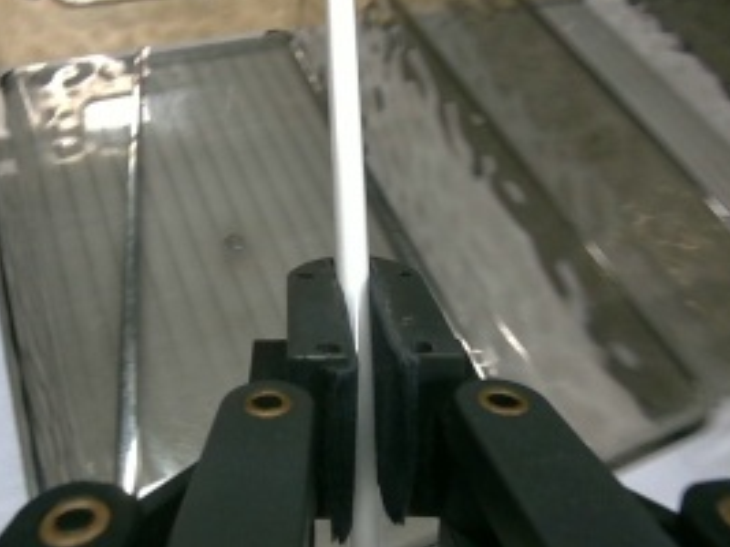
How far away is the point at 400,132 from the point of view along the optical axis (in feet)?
0.805

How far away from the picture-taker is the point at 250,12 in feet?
0.981

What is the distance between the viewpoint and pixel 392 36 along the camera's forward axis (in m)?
0.233

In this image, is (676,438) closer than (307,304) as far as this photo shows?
No

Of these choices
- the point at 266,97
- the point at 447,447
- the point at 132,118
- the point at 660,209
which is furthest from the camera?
the point at 266,97

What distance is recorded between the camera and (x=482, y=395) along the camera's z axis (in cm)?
7.4

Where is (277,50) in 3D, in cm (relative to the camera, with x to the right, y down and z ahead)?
(-4.6, -11.7, 30.8)

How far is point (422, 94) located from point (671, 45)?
0.209 m

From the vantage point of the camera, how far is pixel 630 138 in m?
0.214

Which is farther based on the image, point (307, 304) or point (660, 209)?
point (660, 209)

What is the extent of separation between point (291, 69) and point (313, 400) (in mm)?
261

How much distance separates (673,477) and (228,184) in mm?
206

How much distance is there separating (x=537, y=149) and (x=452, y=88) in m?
0.061

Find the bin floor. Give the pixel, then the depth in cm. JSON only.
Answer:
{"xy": [244, 184], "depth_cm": 25.5}

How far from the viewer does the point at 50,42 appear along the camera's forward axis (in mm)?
264

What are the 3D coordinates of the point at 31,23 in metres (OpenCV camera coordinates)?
(-0.153, -0.115, 0.254)

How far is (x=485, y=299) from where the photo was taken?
239mm

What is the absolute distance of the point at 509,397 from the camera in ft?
0.244

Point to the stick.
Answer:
(343, 129)
